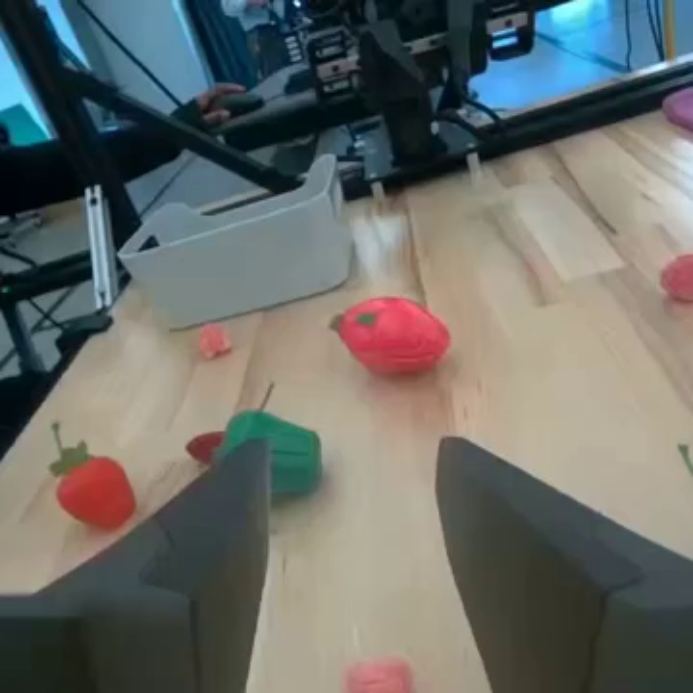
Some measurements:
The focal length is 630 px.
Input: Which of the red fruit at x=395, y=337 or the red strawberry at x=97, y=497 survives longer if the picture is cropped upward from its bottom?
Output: the red fruit
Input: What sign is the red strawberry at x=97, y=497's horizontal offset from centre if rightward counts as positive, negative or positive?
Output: negative
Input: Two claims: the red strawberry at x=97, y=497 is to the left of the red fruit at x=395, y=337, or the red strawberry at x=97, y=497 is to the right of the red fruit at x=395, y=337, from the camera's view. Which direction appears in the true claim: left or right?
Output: left
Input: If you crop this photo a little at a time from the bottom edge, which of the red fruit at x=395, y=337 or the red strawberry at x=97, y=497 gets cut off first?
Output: the red strawberry
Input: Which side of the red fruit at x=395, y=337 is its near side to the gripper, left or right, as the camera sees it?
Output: left
